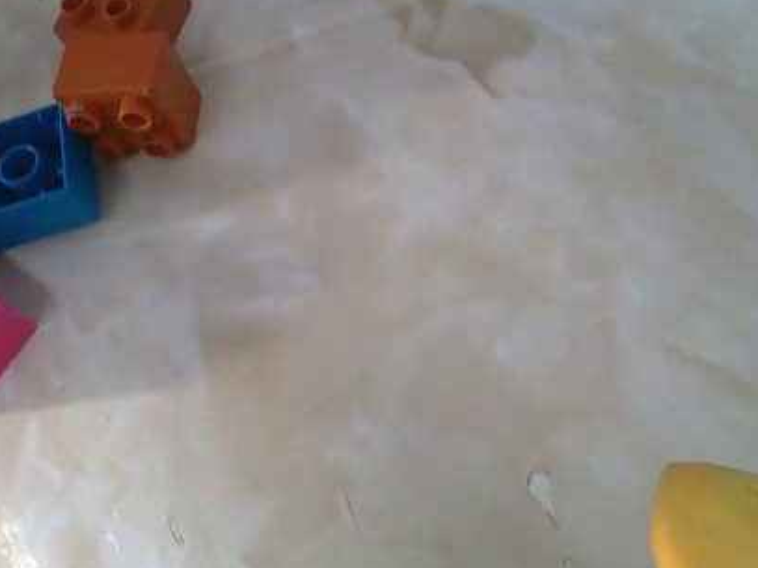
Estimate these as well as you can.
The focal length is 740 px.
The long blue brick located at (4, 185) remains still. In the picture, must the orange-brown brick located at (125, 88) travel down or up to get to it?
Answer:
down
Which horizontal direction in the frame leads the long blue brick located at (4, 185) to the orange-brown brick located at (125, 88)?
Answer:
right
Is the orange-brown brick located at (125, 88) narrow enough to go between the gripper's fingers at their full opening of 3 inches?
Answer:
yes
